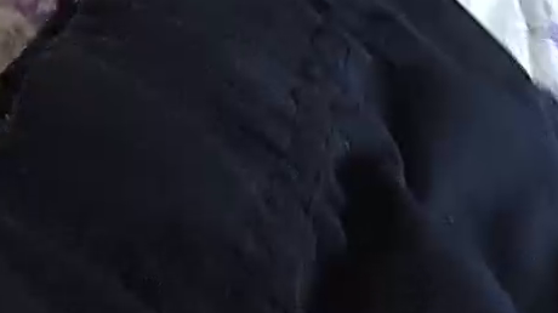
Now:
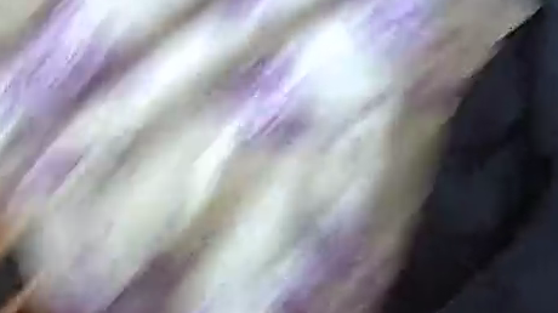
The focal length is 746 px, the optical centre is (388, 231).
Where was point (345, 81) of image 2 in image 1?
out of view
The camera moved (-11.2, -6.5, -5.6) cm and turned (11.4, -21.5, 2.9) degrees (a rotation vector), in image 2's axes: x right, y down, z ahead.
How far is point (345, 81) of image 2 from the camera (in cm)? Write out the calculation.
Same point in image 1: out of view, so can't triangulate
Estimated depth ≈ 29.8 cm
